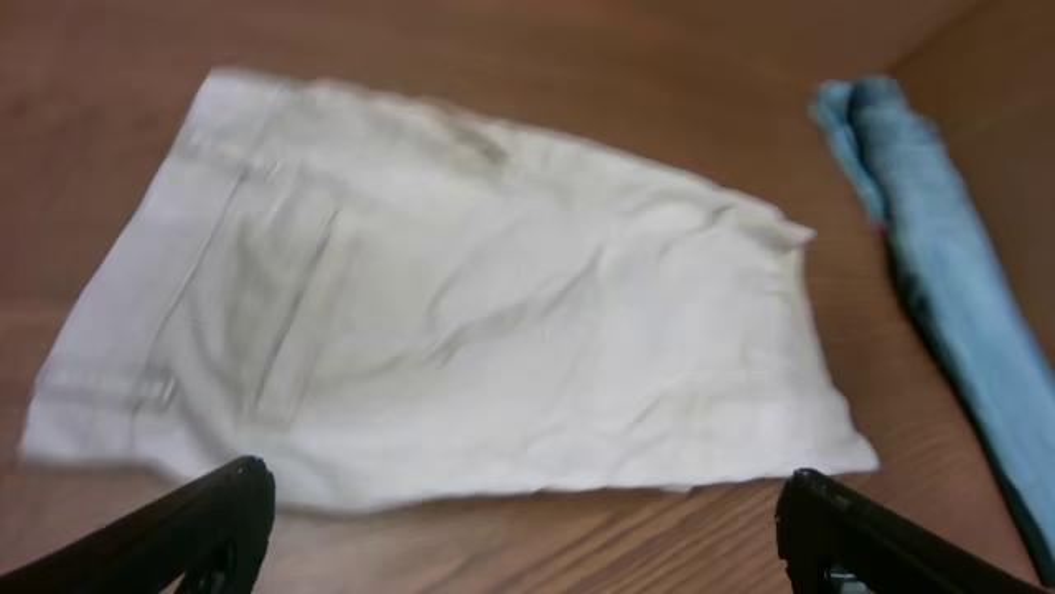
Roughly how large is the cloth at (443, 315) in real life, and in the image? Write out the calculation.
True size ≈ 55.2 cm
Edges: (108, 256), (830, 384)
Size in pixels = √((830 − 108)² + (384 − 256)²) = 733 px
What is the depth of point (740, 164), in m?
0.601
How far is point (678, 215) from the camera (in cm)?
46.7
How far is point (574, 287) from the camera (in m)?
0.366
